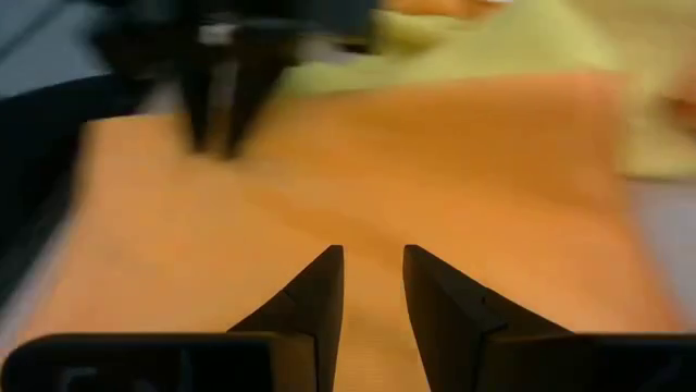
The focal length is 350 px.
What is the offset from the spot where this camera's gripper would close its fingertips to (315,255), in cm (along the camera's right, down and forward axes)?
(-2.7, 1.2, 8.1)

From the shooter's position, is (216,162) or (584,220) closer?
(584,220)

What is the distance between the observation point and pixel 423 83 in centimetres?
20.4

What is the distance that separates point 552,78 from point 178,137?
0.23 metres

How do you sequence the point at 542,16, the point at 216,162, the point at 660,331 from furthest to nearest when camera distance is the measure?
the point at 216,162, the point at 542,16, the point at 660,331

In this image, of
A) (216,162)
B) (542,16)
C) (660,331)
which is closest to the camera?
(660,331)

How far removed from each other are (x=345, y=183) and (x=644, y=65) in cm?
17.0

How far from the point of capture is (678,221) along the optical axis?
0.640 feet

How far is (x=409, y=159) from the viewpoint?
0.21 meters

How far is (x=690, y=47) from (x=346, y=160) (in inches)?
7.28

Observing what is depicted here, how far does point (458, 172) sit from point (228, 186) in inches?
5.52

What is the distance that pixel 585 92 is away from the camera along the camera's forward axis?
184 millimetres

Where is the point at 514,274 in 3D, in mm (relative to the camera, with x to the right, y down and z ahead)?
(87, 40, 181)

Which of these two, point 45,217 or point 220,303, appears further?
point 45,217

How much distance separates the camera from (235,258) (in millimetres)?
191

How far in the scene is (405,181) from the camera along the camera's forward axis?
21.5 cm

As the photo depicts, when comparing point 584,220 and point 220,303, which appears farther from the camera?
point 584,220

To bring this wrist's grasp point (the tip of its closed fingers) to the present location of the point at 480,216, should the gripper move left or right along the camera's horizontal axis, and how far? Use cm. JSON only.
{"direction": "right", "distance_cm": 6.6}

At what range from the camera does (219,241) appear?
19.7 cm

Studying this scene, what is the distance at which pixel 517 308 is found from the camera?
6.7 cm

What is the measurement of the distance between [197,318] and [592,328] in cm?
19.0

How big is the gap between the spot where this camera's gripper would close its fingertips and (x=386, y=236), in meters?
0.09

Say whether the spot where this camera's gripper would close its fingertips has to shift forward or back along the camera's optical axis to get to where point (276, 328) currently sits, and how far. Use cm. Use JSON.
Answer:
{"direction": "back", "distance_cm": 5.1}

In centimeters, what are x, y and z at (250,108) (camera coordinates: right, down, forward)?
(-6.1, -5.7, 22.4)

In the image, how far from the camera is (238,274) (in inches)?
7.30

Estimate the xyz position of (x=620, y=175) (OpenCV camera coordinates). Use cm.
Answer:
(16.4, -1.3, 20.8)

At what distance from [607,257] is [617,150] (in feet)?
0.21
